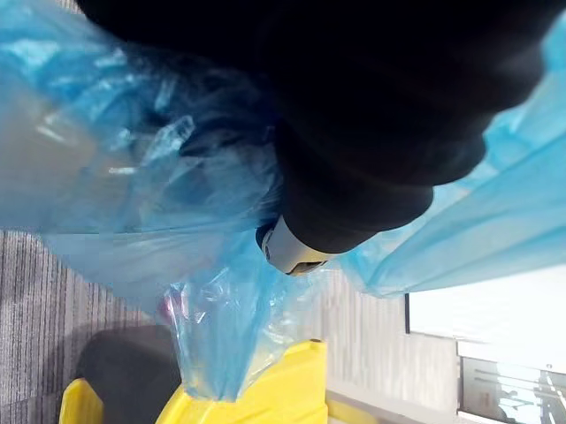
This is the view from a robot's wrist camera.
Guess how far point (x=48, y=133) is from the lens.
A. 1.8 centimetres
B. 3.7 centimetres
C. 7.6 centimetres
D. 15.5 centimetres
C
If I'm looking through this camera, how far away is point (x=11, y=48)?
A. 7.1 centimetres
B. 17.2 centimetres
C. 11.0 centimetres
A
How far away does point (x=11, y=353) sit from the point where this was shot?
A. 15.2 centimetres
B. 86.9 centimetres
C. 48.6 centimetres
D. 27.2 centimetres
C
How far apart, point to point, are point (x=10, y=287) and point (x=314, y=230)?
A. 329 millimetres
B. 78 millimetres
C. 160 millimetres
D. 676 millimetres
D
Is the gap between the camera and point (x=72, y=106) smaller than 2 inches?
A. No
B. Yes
A
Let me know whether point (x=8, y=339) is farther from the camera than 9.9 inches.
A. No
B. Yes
B
